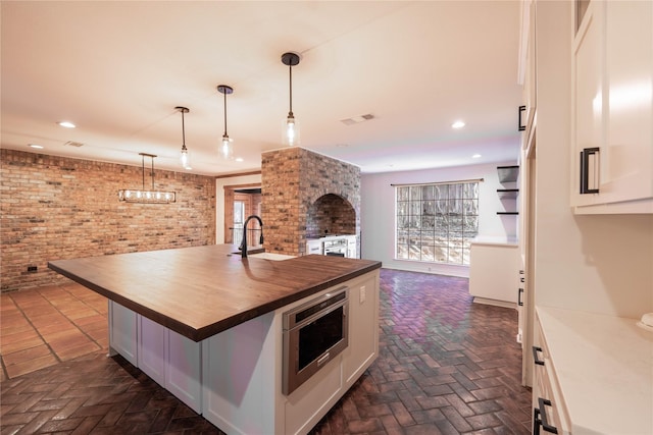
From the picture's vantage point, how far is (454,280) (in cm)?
571

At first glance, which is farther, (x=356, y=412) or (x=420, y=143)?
(x=420, y=143)

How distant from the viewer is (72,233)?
5.33 m

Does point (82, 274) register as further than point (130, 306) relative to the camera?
Yes

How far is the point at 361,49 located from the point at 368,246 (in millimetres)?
5948

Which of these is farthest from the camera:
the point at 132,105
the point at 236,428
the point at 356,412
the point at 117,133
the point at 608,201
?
the point at 117,133

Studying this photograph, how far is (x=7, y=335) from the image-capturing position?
3062 mm

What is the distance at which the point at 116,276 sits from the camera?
177 centimetres

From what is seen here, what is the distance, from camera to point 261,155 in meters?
4.97

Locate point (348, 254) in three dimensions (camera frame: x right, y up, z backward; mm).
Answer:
(478, -801, -5934)

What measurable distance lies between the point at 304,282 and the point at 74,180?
6198mm

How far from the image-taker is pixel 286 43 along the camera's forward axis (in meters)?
1.78

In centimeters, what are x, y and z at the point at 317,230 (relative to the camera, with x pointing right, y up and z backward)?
(-20, -31, -627)

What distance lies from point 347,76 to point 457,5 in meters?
0.93

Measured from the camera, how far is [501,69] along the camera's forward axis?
2090mm

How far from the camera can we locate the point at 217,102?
107 inches

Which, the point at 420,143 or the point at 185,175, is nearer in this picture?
the point at 420,143

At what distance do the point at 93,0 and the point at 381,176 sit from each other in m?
6.33

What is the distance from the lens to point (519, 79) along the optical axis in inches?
87.0

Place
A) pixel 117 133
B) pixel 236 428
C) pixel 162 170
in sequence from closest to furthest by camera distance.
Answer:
pixel 236 428, pixel 117 133, pixel 162 170

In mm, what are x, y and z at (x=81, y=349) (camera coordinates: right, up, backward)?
(-2485, -1343, -2756)

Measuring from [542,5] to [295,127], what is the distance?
4.97ft

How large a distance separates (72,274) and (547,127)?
293 centimetres
